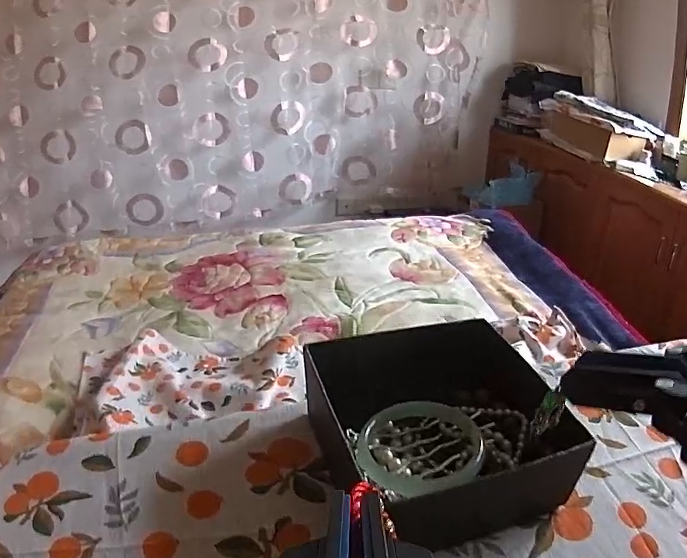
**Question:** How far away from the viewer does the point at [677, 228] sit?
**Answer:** about 1.25 m

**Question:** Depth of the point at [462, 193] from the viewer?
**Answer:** about 2.09 m

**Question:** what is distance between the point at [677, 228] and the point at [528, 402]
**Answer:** about 1.39 m

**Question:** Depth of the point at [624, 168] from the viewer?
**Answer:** about 1.50 m

